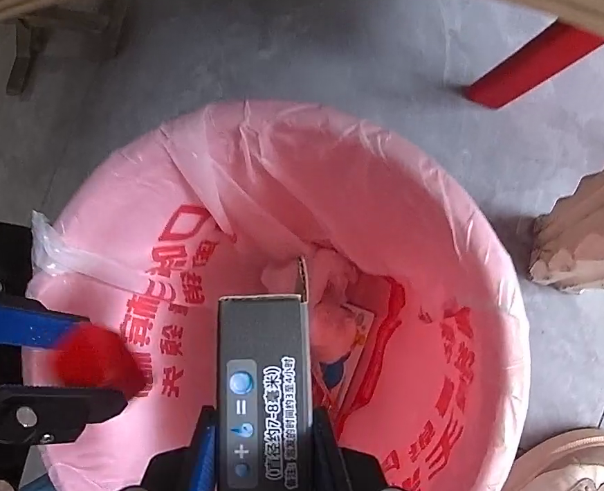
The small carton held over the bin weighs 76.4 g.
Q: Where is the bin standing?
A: The bin is standing on the grey floor.
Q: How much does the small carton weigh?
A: The small carton weighs 76.4 g.
Q: How distant is pixel (544, 193) from the dark oblong carton at (266, 421)? Answer in a sentence.
A: The vector from the dark oblong carton at (266, 421) to pixel (544, 193) has a length of 42.4 cm.
Q: Let me know the depth of the dark oblong carton at (266, 421). Answer in a sentence.
A: From where the picture was taken, the dark oblong carton at (266, 421) is about 10.2 cm away.
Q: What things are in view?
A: A lined bin, a small carton, gripper jaws, a grey floor
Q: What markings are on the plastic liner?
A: The liner has red Chinese characters printed on it.
